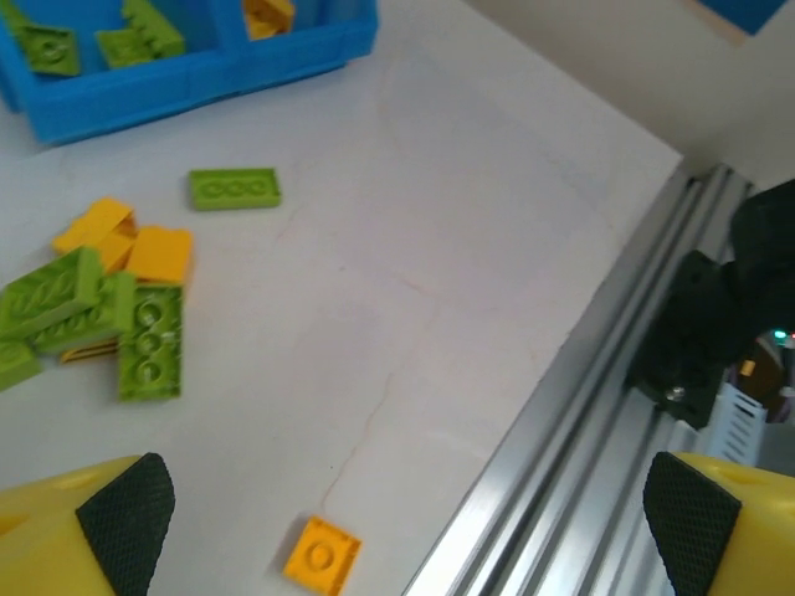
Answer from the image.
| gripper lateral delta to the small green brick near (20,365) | 202 mm to the left |
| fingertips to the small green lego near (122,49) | 443 mm |
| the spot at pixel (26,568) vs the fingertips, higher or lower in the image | lower |
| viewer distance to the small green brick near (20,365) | 255 mm |
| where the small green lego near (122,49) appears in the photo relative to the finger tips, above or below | above |
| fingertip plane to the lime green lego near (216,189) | 293 mm |
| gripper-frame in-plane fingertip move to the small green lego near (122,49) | 229 mm to the left / 84 mm up |
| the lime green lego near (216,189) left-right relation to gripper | left |
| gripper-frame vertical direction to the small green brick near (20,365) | down |
